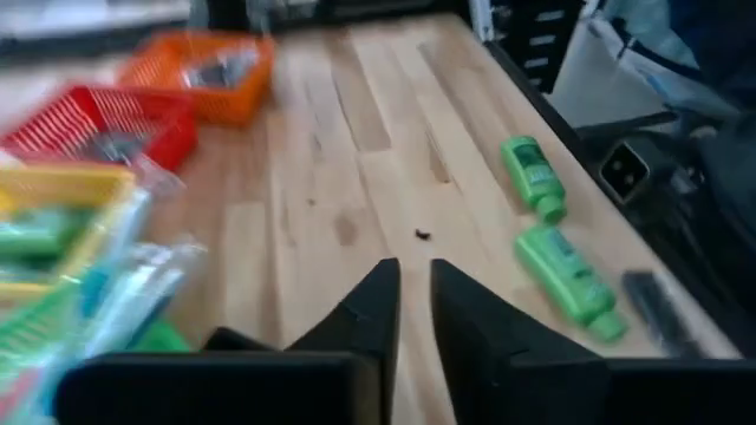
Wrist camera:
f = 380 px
[request] To get the comb at pixel (662, 313) over to the bottles at pixel (533, 175), would it have to go right or left in the image?
[reply] left
[request] In the image, should the bottles at pixel (533, 175) move up or down to reach the comb at pixel (662, 313)?
[reply] down
